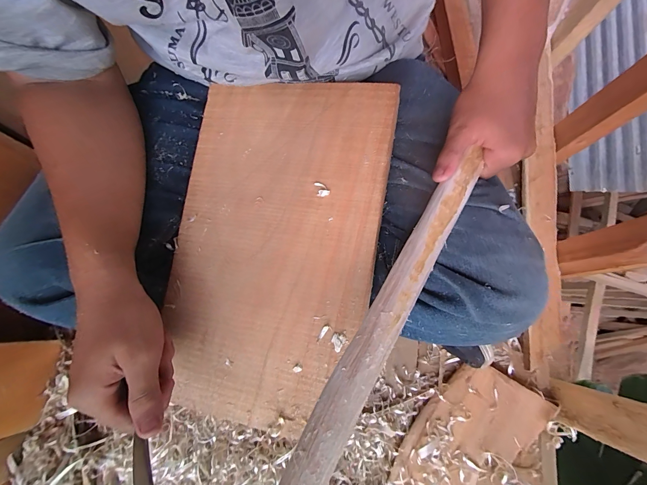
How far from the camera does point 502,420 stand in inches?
15.74

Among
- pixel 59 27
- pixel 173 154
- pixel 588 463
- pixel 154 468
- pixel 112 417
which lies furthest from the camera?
pixel 588 463

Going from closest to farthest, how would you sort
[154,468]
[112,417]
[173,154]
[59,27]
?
[112,417] → [59,27] → [173,154] → [154,468]

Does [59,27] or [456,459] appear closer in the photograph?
[59,27]

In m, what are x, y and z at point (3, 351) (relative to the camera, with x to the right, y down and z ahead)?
(-0.459, 0.156, 0.428)

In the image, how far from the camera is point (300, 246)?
27.2 centimetres

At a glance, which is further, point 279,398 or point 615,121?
point 615,121

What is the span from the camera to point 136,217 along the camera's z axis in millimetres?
273

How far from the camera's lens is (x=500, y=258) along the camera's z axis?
242 millimetres

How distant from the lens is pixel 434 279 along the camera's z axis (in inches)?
9.57

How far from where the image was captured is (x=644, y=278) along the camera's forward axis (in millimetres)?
1403

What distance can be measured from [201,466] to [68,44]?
1.564 ft

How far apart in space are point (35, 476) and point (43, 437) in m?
0.048

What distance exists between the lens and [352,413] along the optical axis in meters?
0.182

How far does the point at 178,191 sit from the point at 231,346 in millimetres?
172

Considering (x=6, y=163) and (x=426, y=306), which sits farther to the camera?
(x=6, y=163)

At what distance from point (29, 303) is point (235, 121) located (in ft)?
0.840

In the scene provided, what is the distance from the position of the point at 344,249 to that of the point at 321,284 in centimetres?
3.7

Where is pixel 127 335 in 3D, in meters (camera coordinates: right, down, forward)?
(-0.141, 0.067, 0.215)

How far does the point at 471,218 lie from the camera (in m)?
0.261

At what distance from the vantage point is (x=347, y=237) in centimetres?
26.5

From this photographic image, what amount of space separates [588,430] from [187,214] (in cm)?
53.1

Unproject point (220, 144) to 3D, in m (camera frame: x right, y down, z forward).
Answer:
(-0.107, -0.102, 0.310)
